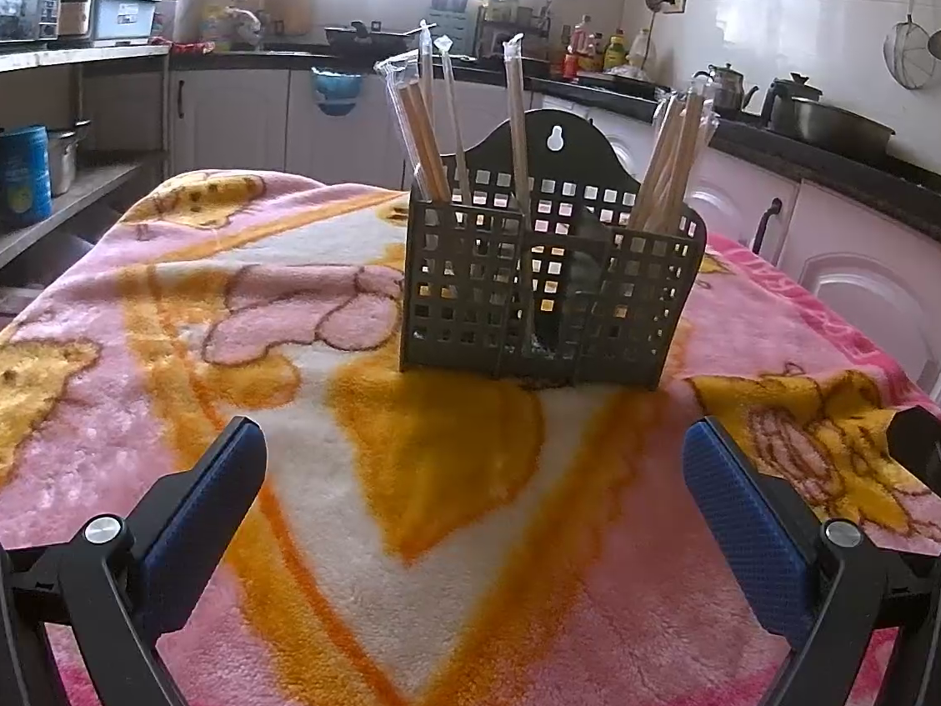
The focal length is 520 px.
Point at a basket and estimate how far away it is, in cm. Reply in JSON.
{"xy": [608, 285], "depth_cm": 29.7}
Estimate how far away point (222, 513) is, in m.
0.09
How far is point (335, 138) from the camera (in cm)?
160.8
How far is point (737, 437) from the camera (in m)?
0.28
